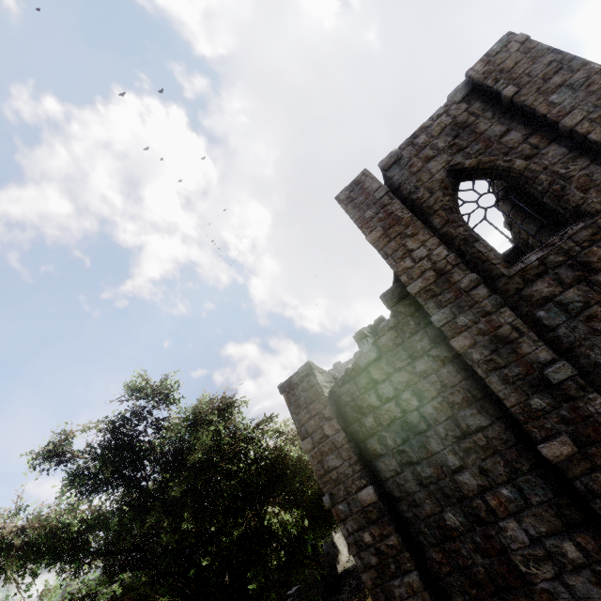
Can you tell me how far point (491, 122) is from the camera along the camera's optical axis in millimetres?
7750

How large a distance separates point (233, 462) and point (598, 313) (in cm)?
993

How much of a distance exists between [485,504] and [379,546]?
2447 mm

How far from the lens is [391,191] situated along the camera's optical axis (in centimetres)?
863

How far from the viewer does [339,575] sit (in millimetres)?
24797

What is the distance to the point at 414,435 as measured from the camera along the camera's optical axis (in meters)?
6.96

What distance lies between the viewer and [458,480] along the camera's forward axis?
6312 millimetres

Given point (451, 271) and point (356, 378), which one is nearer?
point (451, 271)

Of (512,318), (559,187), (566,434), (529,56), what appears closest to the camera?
(566,434)

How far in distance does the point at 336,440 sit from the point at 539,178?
7860 mm

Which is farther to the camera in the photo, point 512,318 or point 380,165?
point 380,165

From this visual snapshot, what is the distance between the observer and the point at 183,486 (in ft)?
29.0

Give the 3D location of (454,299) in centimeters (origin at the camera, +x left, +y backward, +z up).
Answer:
(-351, -687, 3)

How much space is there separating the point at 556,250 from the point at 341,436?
6.39 m

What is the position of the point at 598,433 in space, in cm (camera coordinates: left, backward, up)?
(-505, -509, -225)

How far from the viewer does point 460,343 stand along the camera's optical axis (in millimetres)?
6539

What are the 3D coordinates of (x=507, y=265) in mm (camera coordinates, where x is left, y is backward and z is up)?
(-4700, -6820, 799)

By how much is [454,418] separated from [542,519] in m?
2.07

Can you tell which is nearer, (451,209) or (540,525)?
(540,525)

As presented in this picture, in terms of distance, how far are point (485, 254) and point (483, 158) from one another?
2600 millimetres

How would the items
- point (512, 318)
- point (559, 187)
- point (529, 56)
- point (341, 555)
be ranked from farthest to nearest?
point (341, 555), point (529, 56), point (559, 187), point (512, 318)

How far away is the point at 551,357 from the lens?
566 cm

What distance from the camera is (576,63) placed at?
6.71 meters
